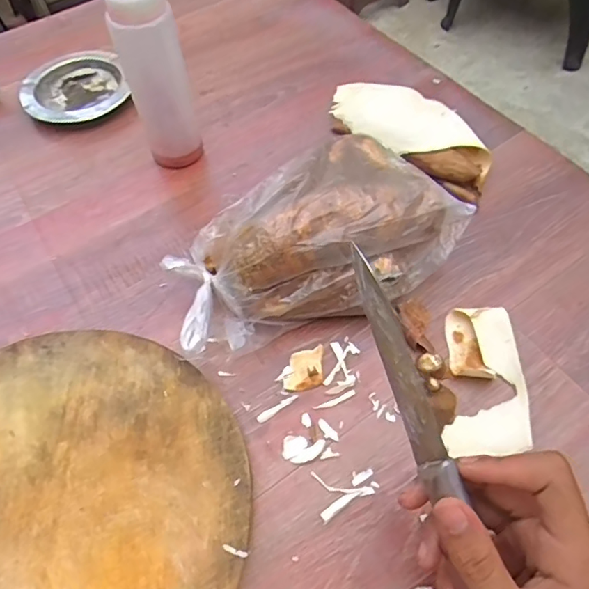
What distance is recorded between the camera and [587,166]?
1407mm

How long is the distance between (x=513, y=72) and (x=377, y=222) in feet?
4.726

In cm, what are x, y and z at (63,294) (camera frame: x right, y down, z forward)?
(-18.5, 0.0, 39.8)

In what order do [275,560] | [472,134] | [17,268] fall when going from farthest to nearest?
1. [472,134]
2. [17,268]
3. [275,560]

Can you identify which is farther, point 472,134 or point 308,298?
point 472,134

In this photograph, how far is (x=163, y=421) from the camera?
1.067 feet

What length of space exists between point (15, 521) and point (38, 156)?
0.331m

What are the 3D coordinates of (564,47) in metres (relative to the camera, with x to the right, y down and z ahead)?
(0.846, -0.772, 1.559)

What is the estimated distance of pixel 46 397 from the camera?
1.091 feet

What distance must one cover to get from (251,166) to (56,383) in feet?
0.837

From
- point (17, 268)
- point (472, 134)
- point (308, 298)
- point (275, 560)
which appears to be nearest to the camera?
point (275, 560)

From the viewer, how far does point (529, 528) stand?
24.1cm

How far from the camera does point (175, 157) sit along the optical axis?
18.12 inches

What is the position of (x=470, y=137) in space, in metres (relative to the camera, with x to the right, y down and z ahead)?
(0.159, -0.142, 0.451)

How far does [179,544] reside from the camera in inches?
11.37

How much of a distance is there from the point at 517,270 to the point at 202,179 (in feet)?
0.937

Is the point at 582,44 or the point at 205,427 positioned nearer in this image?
the point at 205,427

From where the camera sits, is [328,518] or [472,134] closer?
[328,518]

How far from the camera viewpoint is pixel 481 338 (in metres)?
0.364

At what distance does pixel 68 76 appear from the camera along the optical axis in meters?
0.532

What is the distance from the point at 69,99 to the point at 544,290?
0.491m

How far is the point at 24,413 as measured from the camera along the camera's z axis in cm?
32.8

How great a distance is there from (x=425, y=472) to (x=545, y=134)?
1.518 metres
